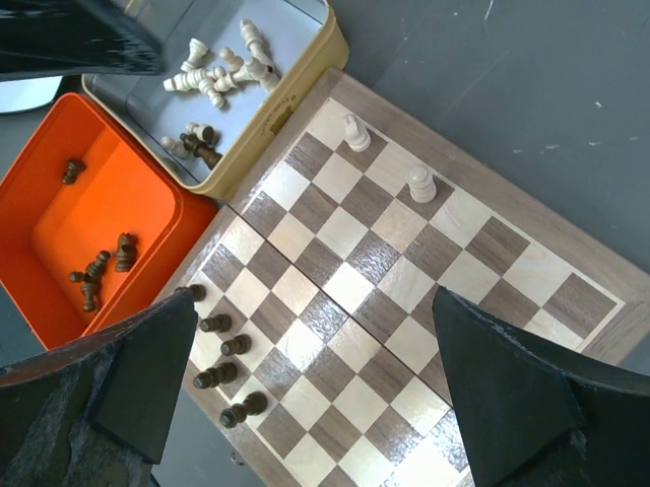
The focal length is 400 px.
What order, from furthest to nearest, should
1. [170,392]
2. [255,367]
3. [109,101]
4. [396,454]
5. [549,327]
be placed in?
[109,101], [255,367], [396,454], [549,327], [170,392]

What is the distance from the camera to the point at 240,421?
0.899 feet

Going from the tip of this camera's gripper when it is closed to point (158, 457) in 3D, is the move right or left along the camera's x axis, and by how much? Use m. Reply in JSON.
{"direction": "left", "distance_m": 0.045}

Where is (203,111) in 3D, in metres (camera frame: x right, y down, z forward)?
(-0.117, -0.131, 0.381)

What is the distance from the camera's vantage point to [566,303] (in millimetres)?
253

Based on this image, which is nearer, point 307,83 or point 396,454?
point 396,454

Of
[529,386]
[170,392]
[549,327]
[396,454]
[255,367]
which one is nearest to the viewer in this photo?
[529,386]

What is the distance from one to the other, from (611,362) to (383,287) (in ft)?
0.487

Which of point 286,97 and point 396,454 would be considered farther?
point 286,97

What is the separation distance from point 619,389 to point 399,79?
311 millimetres

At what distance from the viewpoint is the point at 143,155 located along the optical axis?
0.335m

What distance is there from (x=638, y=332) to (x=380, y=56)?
275 millimetres

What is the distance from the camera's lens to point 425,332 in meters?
0.277

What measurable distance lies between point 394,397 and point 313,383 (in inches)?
2.40

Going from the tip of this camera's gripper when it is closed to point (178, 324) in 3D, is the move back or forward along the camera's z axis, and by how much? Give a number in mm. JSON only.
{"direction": "back", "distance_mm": 20}

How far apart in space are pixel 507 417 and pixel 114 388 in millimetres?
91

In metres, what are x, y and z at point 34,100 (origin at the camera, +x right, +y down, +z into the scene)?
(-0.320, -0.161, 0.432)

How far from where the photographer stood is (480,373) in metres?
0.107

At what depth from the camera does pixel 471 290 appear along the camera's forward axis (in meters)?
0.271

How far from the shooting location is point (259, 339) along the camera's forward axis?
1.036 feet

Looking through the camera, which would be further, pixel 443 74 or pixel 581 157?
pixel 443 74

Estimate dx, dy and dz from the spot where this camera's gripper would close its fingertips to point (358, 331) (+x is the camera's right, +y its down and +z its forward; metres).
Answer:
(0.028, 0.042, 0.143)

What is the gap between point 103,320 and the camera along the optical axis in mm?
332

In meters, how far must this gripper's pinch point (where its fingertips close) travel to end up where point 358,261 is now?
0.151

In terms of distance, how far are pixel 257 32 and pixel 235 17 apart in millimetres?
43

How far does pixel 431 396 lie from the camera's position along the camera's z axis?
0.272m

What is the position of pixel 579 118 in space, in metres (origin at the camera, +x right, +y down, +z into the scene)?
(0.184, -0.093, 0.284)
